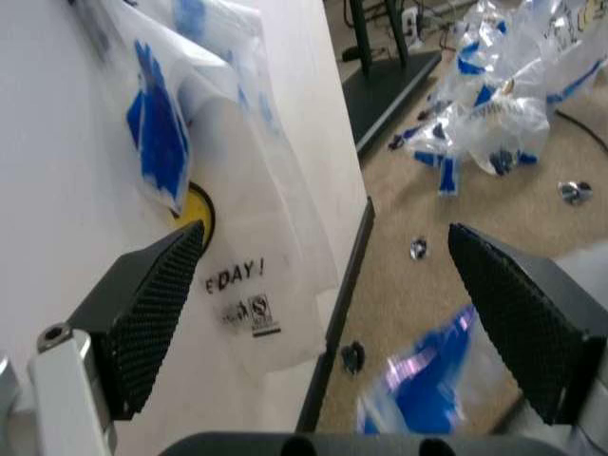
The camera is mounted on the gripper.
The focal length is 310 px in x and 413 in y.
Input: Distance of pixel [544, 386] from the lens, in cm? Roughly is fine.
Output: Around 8 centimetres
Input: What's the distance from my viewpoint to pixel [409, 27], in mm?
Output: Around 1691 millimetres
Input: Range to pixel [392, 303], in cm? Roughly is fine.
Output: Around 68 centimetres
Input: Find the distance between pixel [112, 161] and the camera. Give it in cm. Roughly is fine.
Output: Around 29 centimetres
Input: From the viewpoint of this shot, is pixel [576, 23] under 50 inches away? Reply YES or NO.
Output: YES
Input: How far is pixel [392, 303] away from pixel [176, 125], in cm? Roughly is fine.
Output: Around 55 centimetres
